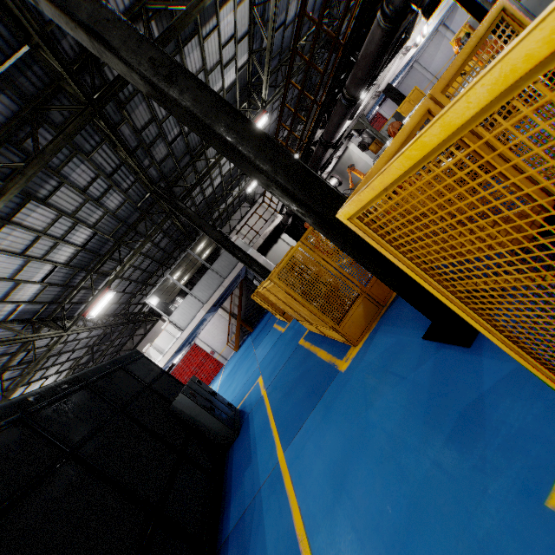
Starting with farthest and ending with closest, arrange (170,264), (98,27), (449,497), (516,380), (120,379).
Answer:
(170,264)
(120,379)
(98,27)
(516,380)
(449,497)

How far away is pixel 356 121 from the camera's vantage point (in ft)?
42.8

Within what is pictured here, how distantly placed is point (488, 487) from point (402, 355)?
6.86ft

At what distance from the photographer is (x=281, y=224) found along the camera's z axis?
18109 mm

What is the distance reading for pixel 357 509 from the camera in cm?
303

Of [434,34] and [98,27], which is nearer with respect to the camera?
[98,27]

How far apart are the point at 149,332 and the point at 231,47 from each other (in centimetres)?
2472

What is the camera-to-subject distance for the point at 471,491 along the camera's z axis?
2223 mm

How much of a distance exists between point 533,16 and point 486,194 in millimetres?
16092

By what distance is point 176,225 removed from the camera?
60.3 feet

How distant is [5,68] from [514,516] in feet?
32.8

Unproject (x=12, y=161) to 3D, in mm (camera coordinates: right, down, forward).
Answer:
(-6720, -2937, 7039)

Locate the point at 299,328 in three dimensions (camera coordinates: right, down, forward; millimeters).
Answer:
(877, 2011, 11000)

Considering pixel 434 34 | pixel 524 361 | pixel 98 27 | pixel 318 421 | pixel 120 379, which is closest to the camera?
pixel 524 361

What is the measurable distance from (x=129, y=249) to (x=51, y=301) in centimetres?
442

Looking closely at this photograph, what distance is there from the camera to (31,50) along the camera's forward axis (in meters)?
5.87

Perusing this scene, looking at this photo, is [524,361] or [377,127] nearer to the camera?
[524,361]

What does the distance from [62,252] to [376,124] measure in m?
35.0

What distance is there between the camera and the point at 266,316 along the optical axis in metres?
24.6

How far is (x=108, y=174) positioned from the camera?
10.2 m

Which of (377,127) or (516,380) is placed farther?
(377,127)

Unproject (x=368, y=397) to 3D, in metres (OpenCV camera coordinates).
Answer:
(1.38, 1.81, 4.18)

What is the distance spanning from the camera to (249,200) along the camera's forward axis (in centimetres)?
3042
